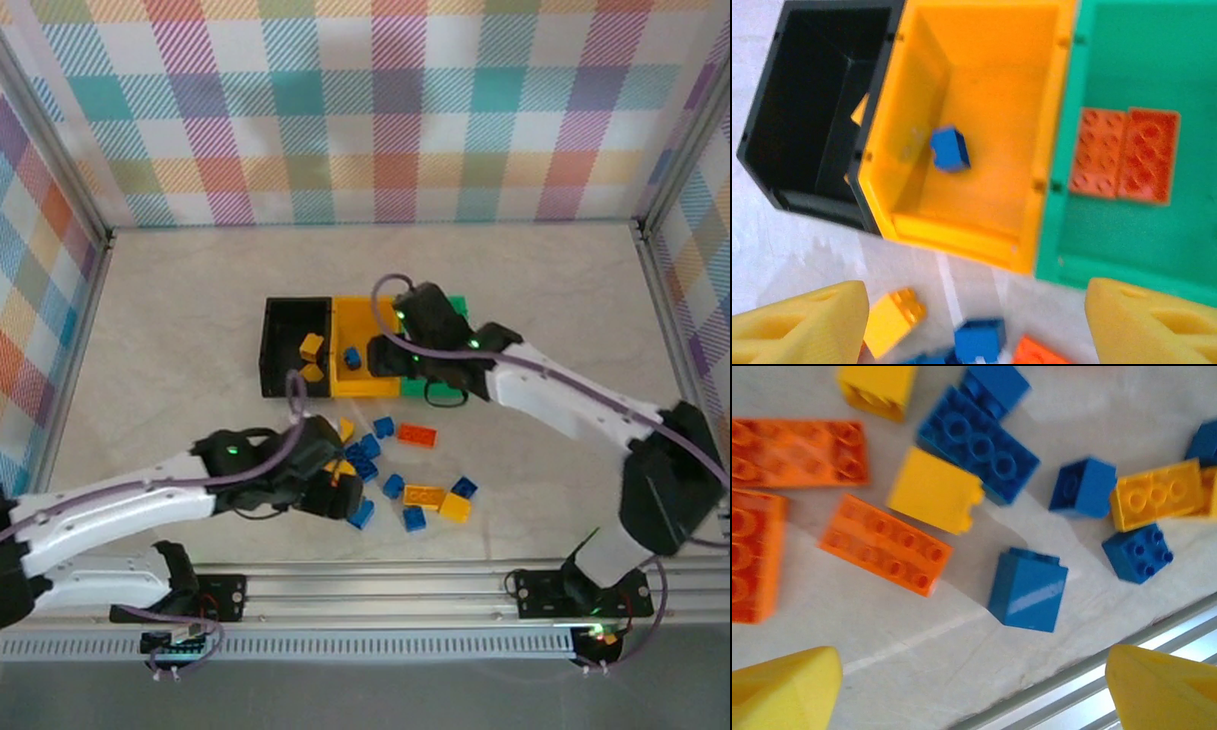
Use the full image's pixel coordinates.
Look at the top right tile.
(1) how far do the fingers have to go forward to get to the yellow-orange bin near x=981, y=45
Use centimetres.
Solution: approx. 19.7 centimetres
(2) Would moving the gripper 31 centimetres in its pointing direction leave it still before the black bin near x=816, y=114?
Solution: no
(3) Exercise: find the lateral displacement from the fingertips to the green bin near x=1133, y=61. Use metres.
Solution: right by 0.117 metres
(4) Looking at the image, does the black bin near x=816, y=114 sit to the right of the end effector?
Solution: no
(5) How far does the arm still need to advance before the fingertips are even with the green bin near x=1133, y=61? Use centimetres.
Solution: approx. 16.7 centimetres
